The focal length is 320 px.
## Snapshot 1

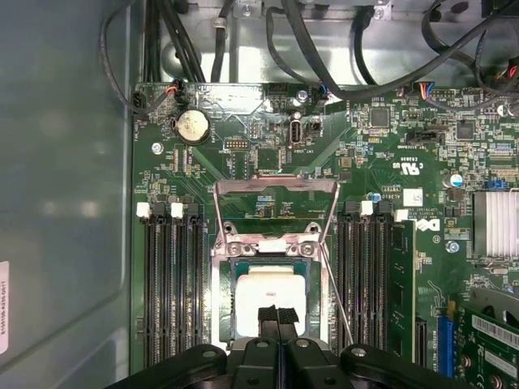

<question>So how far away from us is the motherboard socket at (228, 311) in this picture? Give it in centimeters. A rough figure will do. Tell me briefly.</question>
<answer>21 cm from the camera.</answer>
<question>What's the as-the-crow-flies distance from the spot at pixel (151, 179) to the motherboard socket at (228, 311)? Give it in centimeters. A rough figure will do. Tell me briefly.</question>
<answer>10 cm or so.</answer>
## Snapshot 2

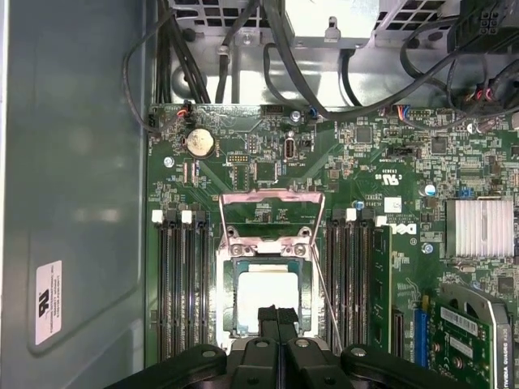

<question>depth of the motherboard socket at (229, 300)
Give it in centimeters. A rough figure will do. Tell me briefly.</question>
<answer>Close to 24 cm.</answer>
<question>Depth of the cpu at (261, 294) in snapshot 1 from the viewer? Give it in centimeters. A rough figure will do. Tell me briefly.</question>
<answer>Its depth is about 20 cm.</answer>
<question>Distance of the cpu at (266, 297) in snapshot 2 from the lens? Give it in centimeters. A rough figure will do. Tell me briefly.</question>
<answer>Approximately 23 cm.</answer>
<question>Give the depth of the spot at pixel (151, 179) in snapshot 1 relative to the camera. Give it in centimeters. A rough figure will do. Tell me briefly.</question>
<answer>The camera is 21 cm from the spot at pixel (151, 179) in snapshot 1.</answer>
